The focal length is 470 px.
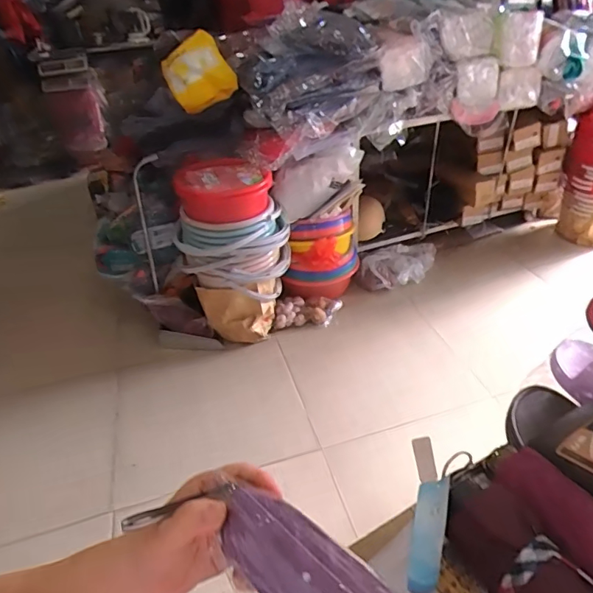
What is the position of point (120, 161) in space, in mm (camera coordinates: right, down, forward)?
(-693, -532, 1875)

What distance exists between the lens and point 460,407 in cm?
149.4

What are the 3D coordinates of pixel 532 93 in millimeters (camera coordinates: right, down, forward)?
(903, -774, 1764)

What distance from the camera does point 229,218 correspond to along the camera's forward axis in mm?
1501

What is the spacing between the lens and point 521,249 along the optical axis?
223.0 cm

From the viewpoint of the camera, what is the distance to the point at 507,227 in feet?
7.852

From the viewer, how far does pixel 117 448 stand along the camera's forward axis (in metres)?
1.581

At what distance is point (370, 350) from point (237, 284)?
0.541 m

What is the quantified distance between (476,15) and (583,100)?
2.058 feet

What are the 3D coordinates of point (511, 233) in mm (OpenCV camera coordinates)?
(1065, -314, 2297)

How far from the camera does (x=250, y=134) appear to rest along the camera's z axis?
1.667 m

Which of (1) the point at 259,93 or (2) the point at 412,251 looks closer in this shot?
(1) the point at 259,93

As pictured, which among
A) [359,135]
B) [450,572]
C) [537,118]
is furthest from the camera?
[537,118]

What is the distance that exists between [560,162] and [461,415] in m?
1.347

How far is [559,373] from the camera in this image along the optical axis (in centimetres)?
50.2

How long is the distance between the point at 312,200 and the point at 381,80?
477 mm

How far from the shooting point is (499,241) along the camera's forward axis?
7.475ft

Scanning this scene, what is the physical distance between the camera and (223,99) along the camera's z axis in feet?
5.317

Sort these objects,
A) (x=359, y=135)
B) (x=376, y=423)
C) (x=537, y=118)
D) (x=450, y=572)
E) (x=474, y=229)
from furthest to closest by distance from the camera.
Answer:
1. (x=474, y=229)
2. (x=537, y=118)
3. (x=359, y=135)
4. (x=376, y=423)
5. (x=450, y=572)

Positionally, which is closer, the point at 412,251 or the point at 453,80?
the point at 453,80

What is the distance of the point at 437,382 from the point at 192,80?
1308mm

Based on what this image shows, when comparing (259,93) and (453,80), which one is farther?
(453,80)

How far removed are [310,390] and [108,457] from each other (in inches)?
27.39
